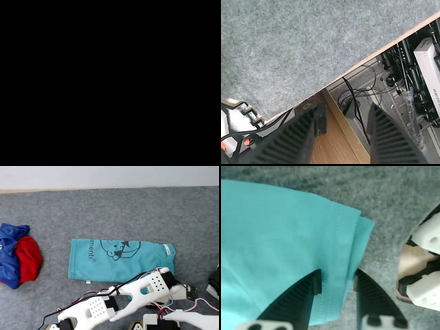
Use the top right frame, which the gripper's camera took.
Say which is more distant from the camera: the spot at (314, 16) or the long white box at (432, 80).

The long white box at (432, 80)

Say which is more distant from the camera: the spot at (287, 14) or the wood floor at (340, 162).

The wood floor at (340, 162)

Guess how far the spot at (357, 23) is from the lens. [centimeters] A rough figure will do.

Roughly 24 centimeters

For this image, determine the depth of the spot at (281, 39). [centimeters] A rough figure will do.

Roughly 23 centimeters

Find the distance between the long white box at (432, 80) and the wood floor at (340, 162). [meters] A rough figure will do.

Roughly 0.91 meters

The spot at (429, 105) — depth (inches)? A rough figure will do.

Roughly 49 inches

